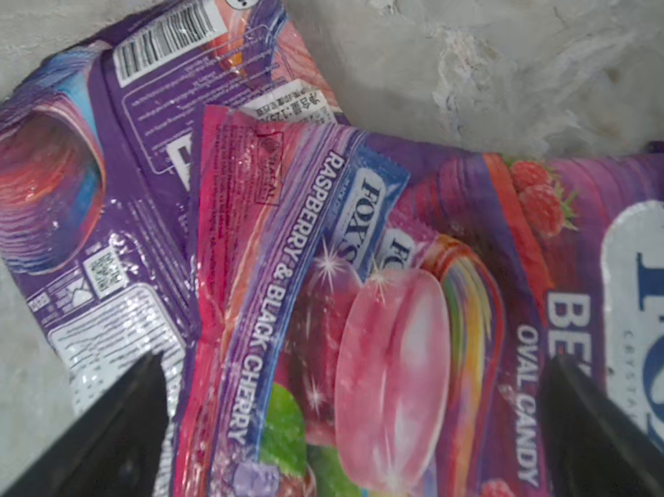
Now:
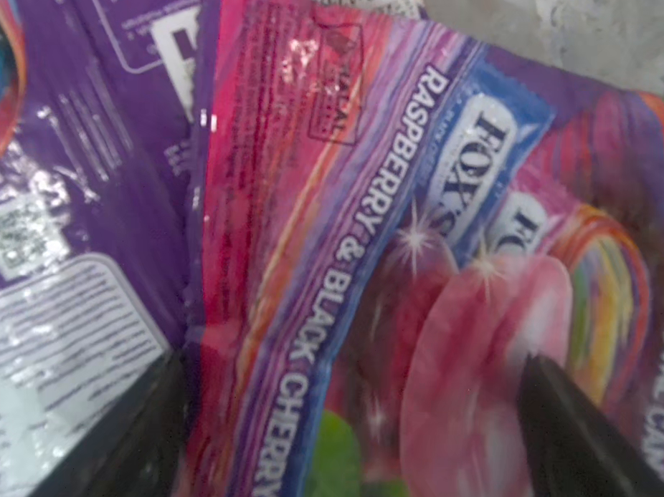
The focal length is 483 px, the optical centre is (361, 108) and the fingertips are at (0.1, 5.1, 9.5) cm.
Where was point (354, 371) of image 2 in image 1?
[296, 359]
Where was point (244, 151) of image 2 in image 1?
[220, 214]
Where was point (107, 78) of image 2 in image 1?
[145, 178]
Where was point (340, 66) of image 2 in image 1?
[269, 158]
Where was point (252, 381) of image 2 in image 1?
[226, 361]
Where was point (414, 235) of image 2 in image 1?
[327, 262]
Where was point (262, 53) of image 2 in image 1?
[229, 155]
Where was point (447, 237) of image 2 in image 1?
[352, 263]
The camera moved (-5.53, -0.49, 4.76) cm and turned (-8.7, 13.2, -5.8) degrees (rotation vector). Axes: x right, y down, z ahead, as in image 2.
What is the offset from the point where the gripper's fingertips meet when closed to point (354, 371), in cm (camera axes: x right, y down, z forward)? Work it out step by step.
Same point in image 1: (296, 359)
Lens distortion: small
With the camera's turn undone = (296, 359) rotated by (8.7, -13.2, 5.8) degrees = (163, 271)
Parallax in x = 163 − 354 = -191 px
Pixels from centre = 163 − 361 = -198 px
Depth = (focal length × move right − pixels from centre × move ahead) ÷ parallax = (483 × (-5.53) − (-198) × 4.76) ÷ (-191) = (-2670.99 − (-942.48)) ÷ (-191) = -1728.51 ÷ (-191) = 9.0 cm
Right of the camera ≈ -0.1 cm
Down from the camera ≈ 4.6 cm
From the fingertips = (right, down, depth) − fingertips = (-0.1, 4.6, 9.0) − (0.1, 5.1, 9.5) = (-0.2, -0.5, -0.5) cm
Between the fingers? yes
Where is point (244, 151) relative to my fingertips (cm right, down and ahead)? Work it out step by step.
Same point in image 1: (220, 214)
Lens distortion: small
With the camera's turn undone = (220, 214) rotated by (8.7, -13.2, 5.8) degrees = (85, 124)
Parallax in x = 85 − 244 = -159 px
Pixels from centre = 85 − 361 = -276 px
Depth = (focal length × move right − pixels from centre × move ahead) ÷ parallax = (483 × (-5.53) − (-276) × 4.76) ÷ (-159) = (-2670.99 − (-1313.76)) ÷ (-159) = -1357.23 ÷ (-159) = 8.5 cm
Right of the camera = (x − centre x) × depth ÷ focal length = (244 − 361) × 8.5 ÷ 483 = -2.1 cm
Down from the camera = (y − centre y) × depth ÷ focal length = (151 − 108) × 8.5 ÷ 483 = 0.8 cm
From the fingertips = (right, down, depth) − fingertips = (-2.1, 0.8, 8.5) − (0.1, 5.1, 9.5) = (-2.2, -4.3, -1.0) cm
Between the fingers? no
